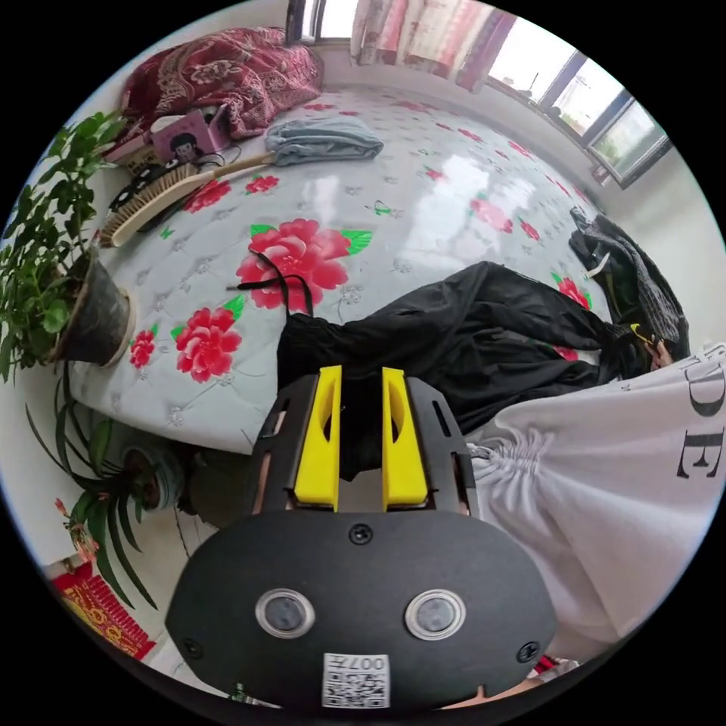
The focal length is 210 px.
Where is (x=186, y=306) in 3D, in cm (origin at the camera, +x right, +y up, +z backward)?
(-31.1, 10.6, -28.3)

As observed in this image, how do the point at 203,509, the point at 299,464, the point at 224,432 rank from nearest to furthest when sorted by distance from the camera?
1. the point at 299,464
2. the point at 224,432
3. the point at 203,509

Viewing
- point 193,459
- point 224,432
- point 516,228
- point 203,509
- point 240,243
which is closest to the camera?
point 224,432

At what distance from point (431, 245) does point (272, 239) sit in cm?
29.8

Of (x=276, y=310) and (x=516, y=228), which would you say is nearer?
(x=276, y=310)

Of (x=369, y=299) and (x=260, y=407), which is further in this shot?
(x=369, y=299)

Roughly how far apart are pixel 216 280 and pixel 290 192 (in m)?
0.247

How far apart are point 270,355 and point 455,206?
1.737ft

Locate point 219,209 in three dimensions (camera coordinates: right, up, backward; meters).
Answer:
(-0.316, 0.343, -0.319)

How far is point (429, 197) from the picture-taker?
0.392 m

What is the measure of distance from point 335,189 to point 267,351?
1.227 feet

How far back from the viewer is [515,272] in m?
0.373

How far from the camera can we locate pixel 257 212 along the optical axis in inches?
12.85

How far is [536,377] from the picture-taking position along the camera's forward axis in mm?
303

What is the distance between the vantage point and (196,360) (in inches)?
10.61

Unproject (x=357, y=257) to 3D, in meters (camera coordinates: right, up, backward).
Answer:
(-0.013, 0.187, -0.333)

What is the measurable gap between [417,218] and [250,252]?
0.336 meters

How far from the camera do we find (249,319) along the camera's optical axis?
294mm

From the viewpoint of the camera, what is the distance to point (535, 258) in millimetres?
411

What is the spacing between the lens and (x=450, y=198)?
40.4 centimetres

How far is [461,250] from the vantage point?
1.216 ft

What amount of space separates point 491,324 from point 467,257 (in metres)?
0.162

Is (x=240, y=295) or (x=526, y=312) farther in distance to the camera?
(x=526, y=312)
